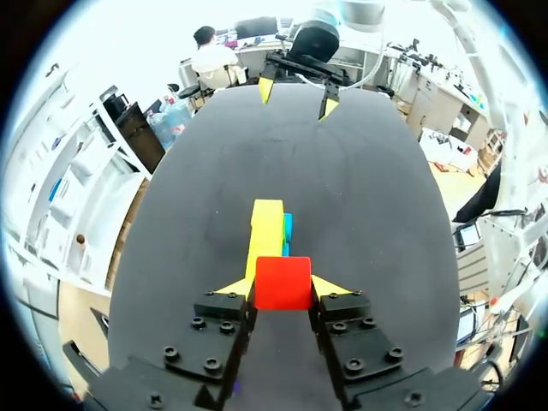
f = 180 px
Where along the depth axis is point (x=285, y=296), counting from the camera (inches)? Roughly 3.5 in
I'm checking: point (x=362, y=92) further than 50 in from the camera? No
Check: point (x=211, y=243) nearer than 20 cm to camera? No
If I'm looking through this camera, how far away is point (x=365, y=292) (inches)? Roughly 8.6 in
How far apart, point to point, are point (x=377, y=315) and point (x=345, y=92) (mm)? Roughly 647 mm
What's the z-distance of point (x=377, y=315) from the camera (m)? Roughly 0.198 m
